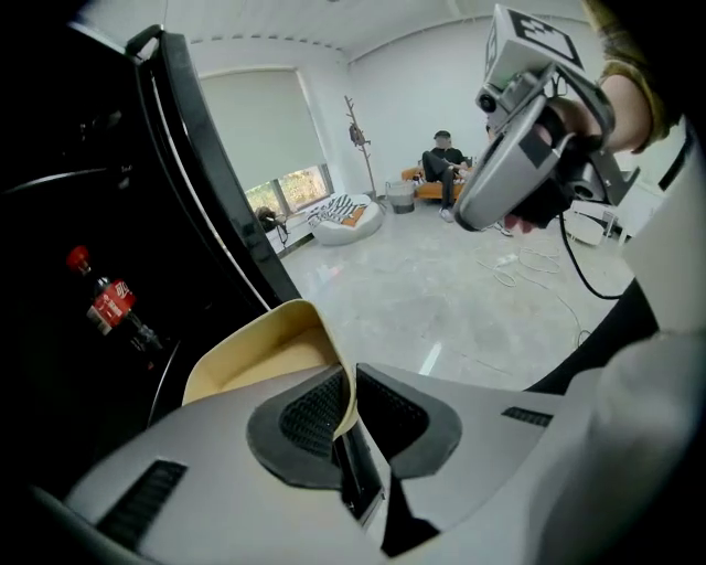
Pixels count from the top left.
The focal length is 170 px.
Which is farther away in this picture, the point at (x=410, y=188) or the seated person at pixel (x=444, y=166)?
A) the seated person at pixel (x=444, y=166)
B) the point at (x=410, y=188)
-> B)
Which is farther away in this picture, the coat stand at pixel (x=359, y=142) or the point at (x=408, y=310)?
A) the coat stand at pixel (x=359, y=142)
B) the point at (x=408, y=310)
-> A)
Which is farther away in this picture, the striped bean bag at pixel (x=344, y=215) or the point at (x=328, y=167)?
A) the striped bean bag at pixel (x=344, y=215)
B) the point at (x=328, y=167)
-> B)
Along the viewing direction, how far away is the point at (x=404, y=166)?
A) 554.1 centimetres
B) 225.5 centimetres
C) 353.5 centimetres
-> B)
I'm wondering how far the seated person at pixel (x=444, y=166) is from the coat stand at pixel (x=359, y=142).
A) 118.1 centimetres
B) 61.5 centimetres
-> A)
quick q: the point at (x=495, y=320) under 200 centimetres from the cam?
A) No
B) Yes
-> B)
